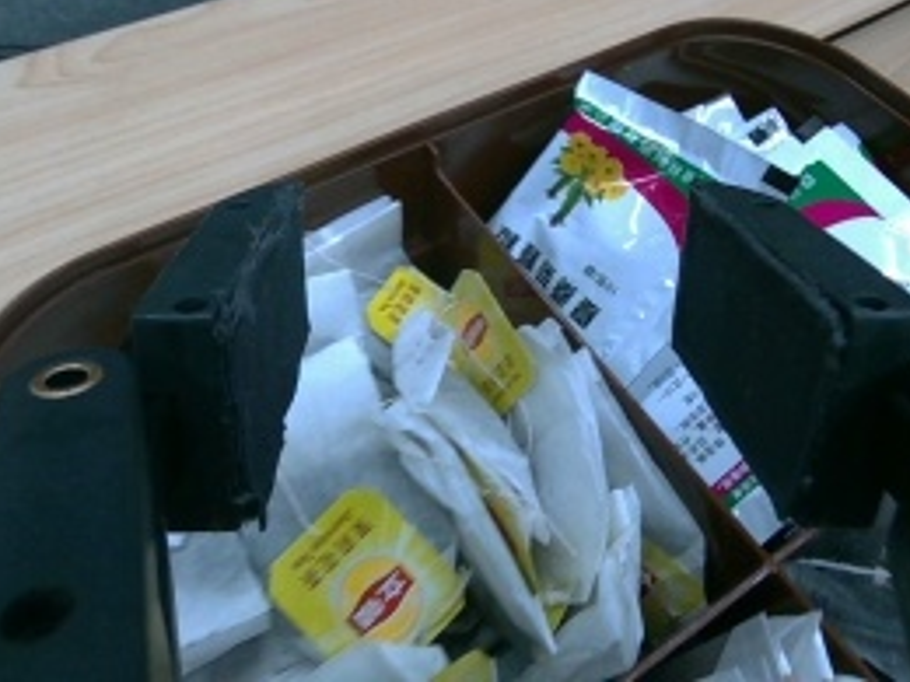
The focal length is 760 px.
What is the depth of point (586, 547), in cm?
15.2
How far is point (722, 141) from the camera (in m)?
0.197
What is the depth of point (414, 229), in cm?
21.2
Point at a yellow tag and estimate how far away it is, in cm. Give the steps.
Position in the image: (365, 585)
Endpoints: (309, 531), (420, 642)
Apparent size = sqrt((420 - 309)^2 + (642 - 531)^2) = 157 px
Physical size ≈ 3.0 cm
Depth = focal length * physical size / apparent size = 760 * 3.0 / 157 = 14.5 cm
